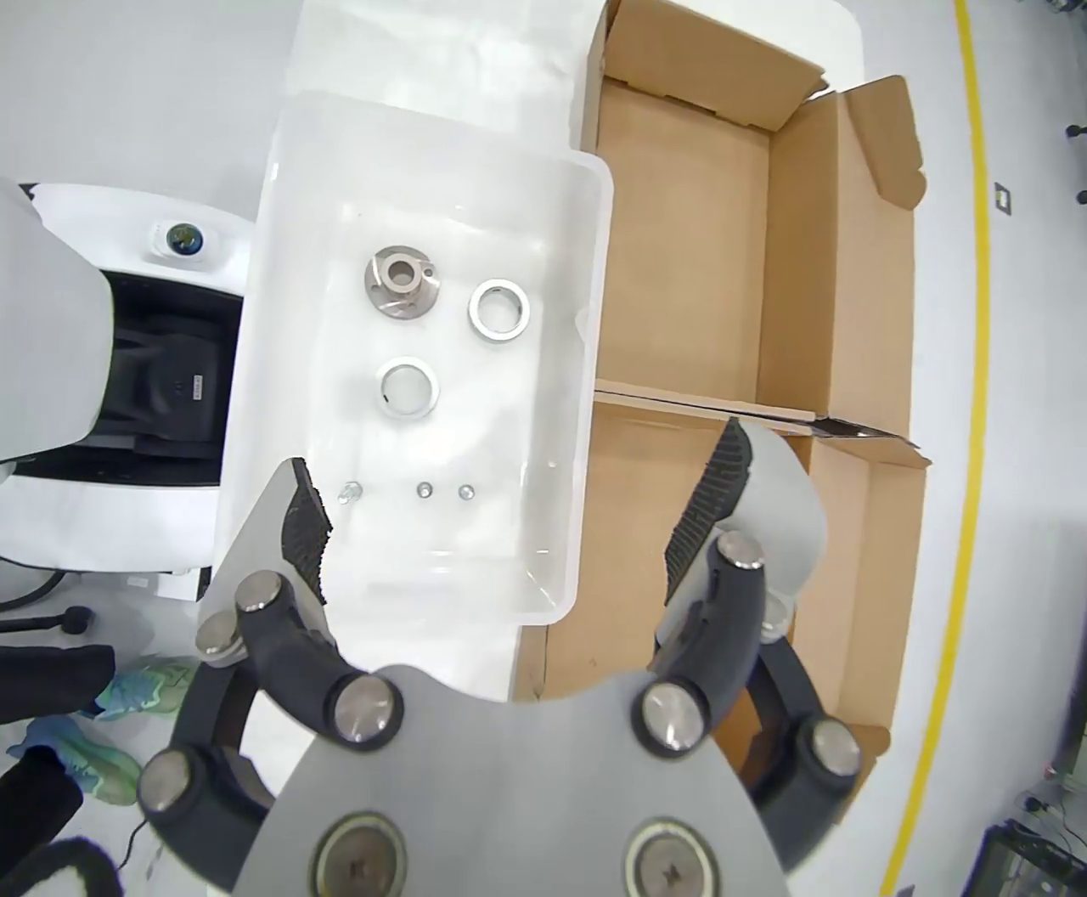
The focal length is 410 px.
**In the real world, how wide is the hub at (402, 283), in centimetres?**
5.4

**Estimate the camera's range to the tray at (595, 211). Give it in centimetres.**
26.5

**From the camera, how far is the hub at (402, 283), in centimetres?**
31.0

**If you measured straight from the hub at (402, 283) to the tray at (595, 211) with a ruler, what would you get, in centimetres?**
15.0

